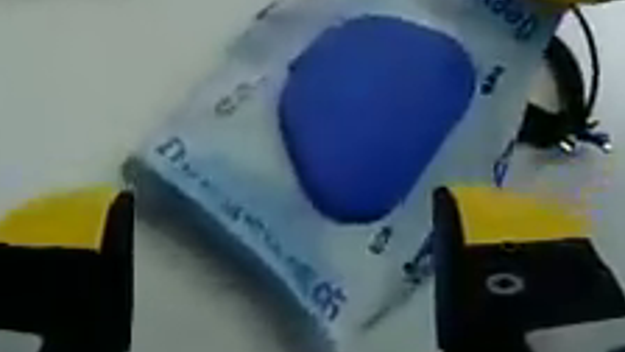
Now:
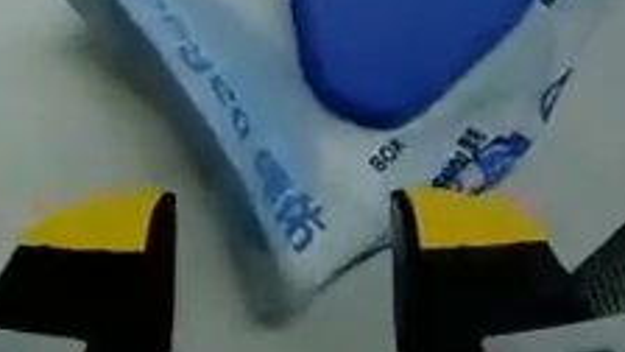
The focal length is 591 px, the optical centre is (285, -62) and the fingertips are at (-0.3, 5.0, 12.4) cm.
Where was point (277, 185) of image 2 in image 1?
[307, 279]
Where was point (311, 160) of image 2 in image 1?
[325, 256]
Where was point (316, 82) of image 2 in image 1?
[313, 195]
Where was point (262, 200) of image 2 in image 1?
[300, 291]
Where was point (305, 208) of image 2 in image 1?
[329, 290]
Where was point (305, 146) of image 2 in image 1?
[319, 247]
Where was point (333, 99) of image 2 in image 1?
[327, 206]
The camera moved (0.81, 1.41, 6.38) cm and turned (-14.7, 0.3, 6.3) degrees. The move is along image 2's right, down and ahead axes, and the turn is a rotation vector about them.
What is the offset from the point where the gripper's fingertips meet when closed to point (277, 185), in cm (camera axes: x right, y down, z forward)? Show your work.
In image 1: (307, 279)
Lens distortion: too large to triangulate
Depth ≈ 13.9 cm
Right of the camera ≈ -0.2 cm
Down from the camera ≈ 6.2 cm
Offset = (right, down, depth) - fingertips = (-0.2, 6.2, 13.9) - (-0.3, 5.0, 12.4) = (0.1, 1.2, 1.5) cm
Would the fingertips close on that exact spot? maybe
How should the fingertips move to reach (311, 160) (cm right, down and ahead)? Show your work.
In image 1: (325, 256)
Lens distortion: too large to triangulate
Depth ≈ 14.8 cm
Right of the camera ≈ 0.7 cm
Down from the camera ≈ 5.8 cm
Offset = (right, down, depth) - fingertips = (0.7, 5.8, 14.8) - (-0.3, 5.0, 12.4) = (1.0, 0.8, 2.4) cm
Would the fingertips close on that exact spot? no
